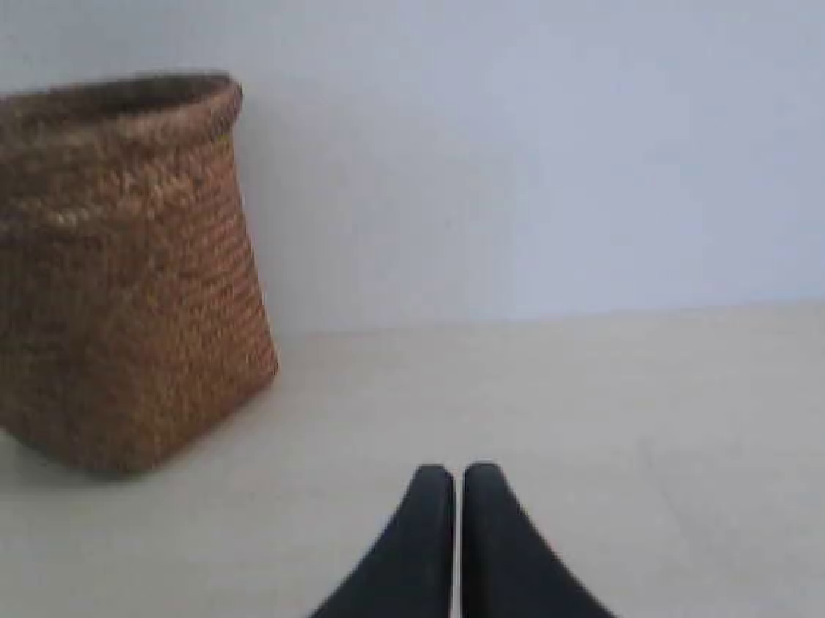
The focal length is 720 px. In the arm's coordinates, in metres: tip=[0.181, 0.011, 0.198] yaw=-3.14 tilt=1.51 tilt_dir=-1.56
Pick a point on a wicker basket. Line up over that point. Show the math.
Wicker basket: at (125, 264)
Going straight down, the gripper lands: below the picture
Offset right in the picture ≈ -0.211 m
Offset up in the picture ≈ 0.326 m
Picture right, in the arm's axes = (cos(yaw), sin(yaw)) = (cos(-3.14), sin(-3.14)) = (-1.000, -0.002)
Picture up, in the arm's axes = (-sin(yaw), cos(yaw)) = (0.002, -1.000)
Move = offset right × picture right + offset up × picture up = -0.211 × (-1.000, -0.002) + 0.326 × (0.002, -1.000) = (0.212, -0.326) m
Goal = tip + move = (0.181, 0.011) + (0.212, -0.326) = (0.393, -0.315) m
Distance to move = √(0.212² + (-0.326)²) = 0.389 m
Lined up before the move (within 0.02 m)? 0.389 ≥ 0.02, so no
